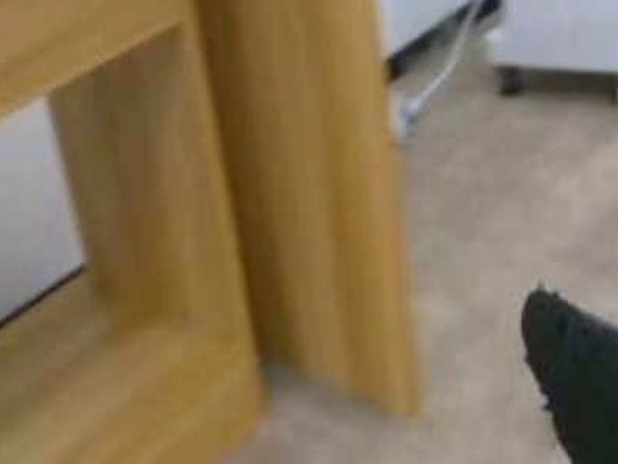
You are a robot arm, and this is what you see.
how far away is the surface at (431,24) from the camera in this shot
Give it in metres.
Answer:
1.935
For this image, determine the depth of the surface at (392,388). Give it in metres.
Answer:
0.874
Give me the range from the camera to the surface at (532,0). Give it in metres.
Answer:
1.473
Estimate the distance between the camera and the surface at (286,364). Give it in metres.
Answer:
1.005
I want to know how far the surface at (342,197) is from the camera. Give it in metres.
Answer:
0.830
Is the surface at (83,341) in front of the surface at (13,50), as seen from the camera? Write 1 for yes and 0 for no.
Answer:
0
Length of the straight line joining the surface at (342,197) and the surface at (83,341) (metres)?
Answer:
0.391
